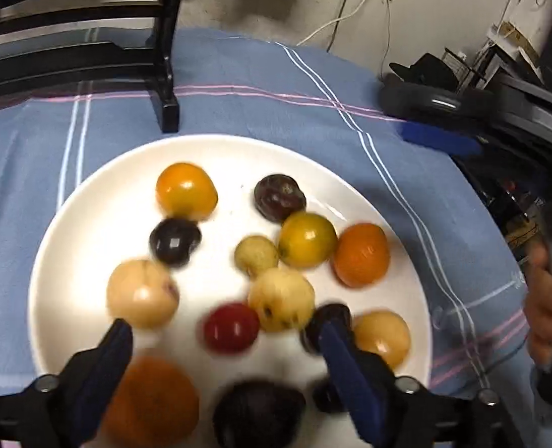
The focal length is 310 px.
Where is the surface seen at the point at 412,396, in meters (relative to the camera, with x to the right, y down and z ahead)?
(0.039, 0.046, 0.069)

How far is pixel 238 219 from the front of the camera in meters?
0.23

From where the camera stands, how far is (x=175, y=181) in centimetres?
18.8

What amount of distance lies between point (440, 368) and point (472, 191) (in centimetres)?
32.3

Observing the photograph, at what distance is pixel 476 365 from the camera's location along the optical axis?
0.747 feet

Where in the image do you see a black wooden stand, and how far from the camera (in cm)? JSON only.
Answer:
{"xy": [14, 57], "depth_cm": 18.6}

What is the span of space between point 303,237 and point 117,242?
119 mm

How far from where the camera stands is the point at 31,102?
22.9 centimetres

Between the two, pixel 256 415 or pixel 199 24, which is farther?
pixel 199 24

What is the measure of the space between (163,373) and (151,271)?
5.4 cm

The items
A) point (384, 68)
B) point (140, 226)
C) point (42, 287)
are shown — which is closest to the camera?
point (42, 287)

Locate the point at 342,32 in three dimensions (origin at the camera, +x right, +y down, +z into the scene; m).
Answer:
(0.271, -0.699, 0.970)

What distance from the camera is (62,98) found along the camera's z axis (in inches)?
9.97

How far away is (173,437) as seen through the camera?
0.10 m

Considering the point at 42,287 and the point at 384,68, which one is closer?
the point at 42,287

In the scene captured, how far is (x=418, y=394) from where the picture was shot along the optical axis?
70mm

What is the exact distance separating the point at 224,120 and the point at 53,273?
0.738ft

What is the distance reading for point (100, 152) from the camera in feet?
0.75

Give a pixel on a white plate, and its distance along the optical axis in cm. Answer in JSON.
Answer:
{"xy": [65, 243], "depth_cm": 14.4}
